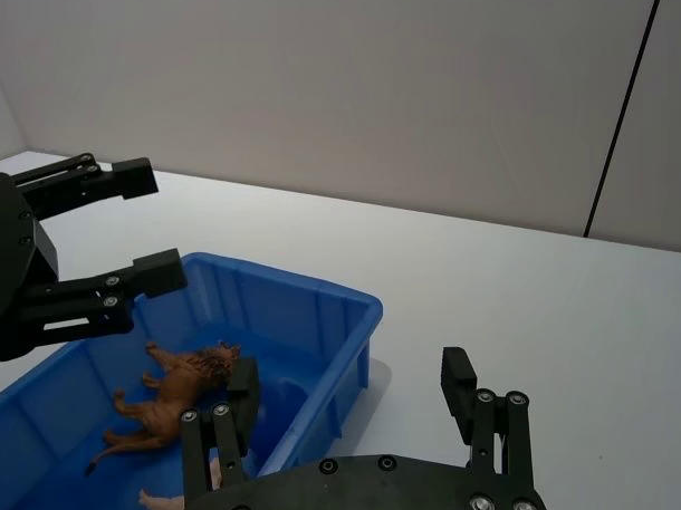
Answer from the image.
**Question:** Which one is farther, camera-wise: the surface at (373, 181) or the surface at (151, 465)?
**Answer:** The surface at (373, 181)

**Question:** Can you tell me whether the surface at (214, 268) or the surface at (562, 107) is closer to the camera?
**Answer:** The surface at (214, 268)

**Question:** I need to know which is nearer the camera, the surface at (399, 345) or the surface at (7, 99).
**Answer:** The surface at (399, 345)

